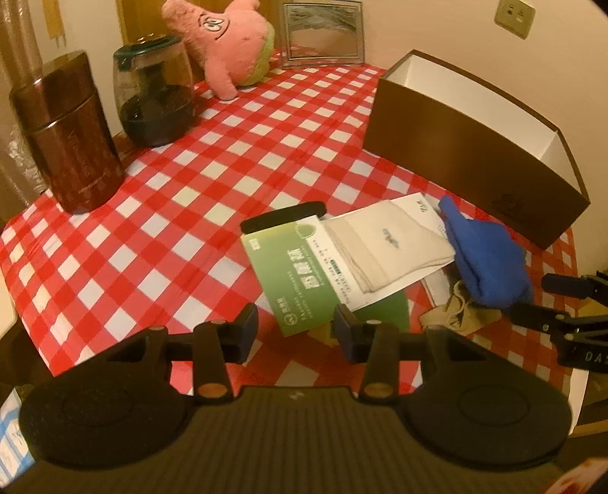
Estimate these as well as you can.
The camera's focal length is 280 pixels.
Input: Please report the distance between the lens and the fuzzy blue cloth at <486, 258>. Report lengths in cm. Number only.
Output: 24
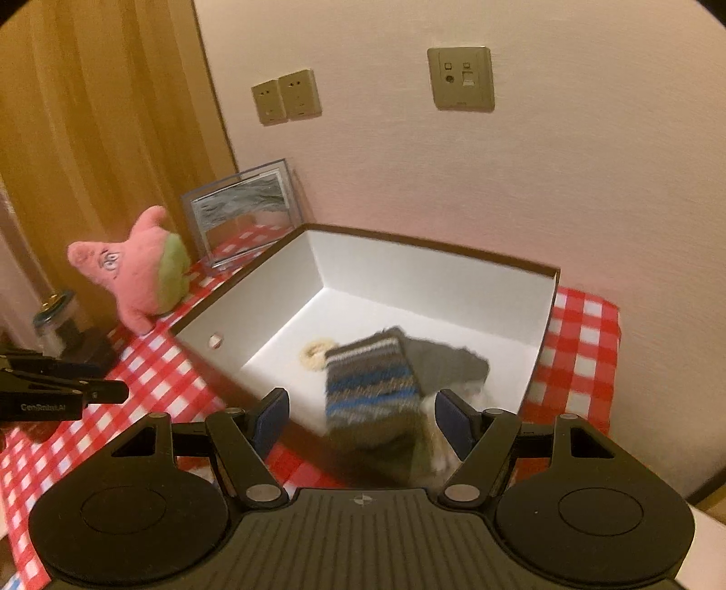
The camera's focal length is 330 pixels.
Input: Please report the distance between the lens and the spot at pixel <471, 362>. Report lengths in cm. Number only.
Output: 35
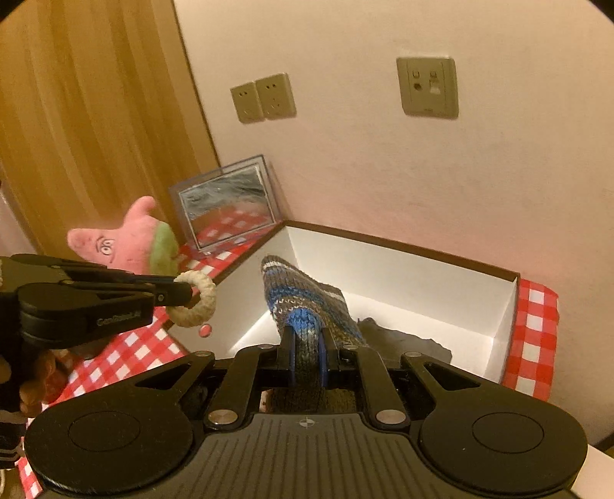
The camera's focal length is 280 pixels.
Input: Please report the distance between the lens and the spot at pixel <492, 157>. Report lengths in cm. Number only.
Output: 32
